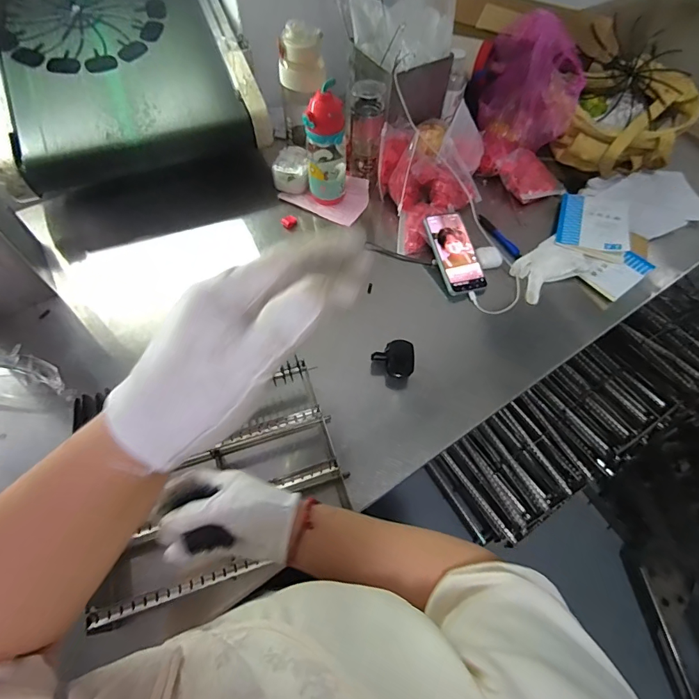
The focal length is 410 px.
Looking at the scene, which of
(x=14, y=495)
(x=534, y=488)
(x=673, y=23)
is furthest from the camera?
(x=673, y=23)

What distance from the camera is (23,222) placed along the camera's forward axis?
2.537 ft

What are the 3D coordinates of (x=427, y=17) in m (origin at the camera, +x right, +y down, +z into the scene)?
(0.145, -0.616, 0.765)

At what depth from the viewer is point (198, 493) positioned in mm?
382

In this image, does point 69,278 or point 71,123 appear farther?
point 69,278

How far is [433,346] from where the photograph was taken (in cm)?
120.6

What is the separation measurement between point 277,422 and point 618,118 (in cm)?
96.9

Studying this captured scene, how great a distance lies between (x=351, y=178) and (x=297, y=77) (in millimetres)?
201

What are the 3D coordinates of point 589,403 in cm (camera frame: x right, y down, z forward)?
(64.1, 14.5, 110.1)

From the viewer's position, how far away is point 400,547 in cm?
38.6

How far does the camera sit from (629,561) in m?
1.253

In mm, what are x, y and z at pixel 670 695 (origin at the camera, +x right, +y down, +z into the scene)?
(867, 935, 1113)

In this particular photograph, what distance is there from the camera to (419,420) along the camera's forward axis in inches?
48.65

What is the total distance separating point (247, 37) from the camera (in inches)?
35.54

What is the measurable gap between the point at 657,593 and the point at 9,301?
1731 mm

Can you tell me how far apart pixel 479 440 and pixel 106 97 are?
1.195 m

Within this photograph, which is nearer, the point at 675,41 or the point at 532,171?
the point at 532,171

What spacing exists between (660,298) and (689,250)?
133 millimetres

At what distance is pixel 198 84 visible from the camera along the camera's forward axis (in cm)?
80.4

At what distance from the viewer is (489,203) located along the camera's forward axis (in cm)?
88.7

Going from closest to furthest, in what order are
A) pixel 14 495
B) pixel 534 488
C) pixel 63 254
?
pixel 14 495 → pixel 63 254 → pixel 534 488

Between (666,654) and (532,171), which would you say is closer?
(532,171)

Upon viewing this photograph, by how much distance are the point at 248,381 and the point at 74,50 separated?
990mm
